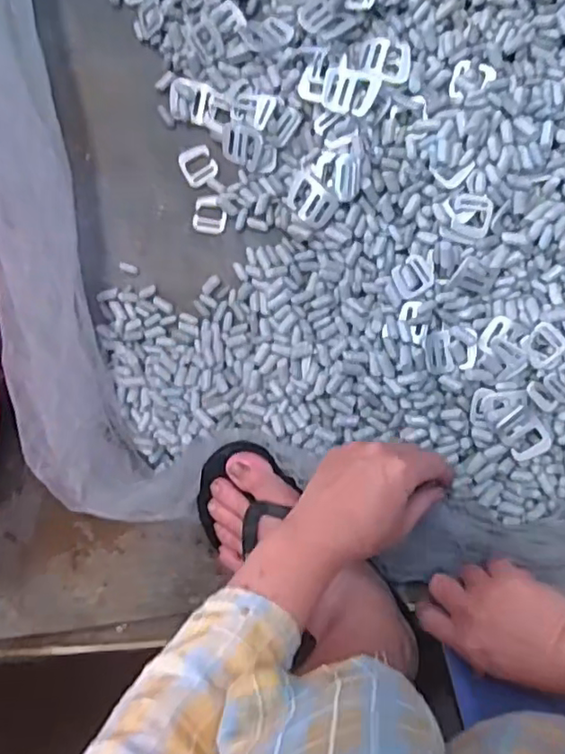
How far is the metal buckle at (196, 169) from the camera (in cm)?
53.5
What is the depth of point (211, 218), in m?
0.53
